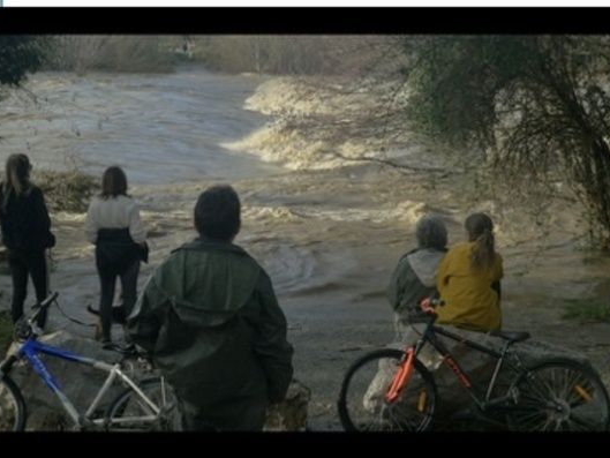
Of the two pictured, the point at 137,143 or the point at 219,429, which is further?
the point at 137,143

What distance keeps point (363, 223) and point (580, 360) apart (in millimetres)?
2130

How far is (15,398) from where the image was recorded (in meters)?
7.77

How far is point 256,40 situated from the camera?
866 centimetres

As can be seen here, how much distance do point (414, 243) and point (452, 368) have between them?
1.09 meters

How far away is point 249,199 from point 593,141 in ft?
10.3

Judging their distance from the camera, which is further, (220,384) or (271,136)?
(271,136)

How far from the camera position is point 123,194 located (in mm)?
8480

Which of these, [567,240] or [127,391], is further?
[567,240]

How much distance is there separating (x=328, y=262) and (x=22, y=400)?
250 cm

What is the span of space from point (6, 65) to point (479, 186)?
3.87 m

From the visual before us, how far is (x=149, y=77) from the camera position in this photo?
960cm

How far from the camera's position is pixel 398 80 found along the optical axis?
31.7 feet

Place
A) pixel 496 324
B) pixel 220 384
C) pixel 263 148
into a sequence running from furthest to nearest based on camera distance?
1. pixel 263 148
2. pixel 496 324
3. pixel 220 384

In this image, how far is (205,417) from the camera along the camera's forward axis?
6899mm

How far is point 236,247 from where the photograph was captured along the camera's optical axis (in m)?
6.67

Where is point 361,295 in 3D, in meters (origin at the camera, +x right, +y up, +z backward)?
(0.42, -0.50, -8.78)

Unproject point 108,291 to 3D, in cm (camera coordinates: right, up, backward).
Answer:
(-141, -45, -853)

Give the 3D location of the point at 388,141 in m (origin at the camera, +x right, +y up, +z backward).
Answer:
(0.69, 0.73, -9.75)

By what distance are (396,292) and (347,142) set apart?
6.29 feet

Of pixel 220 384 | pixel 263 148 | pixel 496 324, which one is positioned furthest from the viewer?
pixel 263 148

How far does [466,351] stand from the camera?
789 centimetres

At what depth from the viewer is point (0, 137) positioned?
9.33 metres
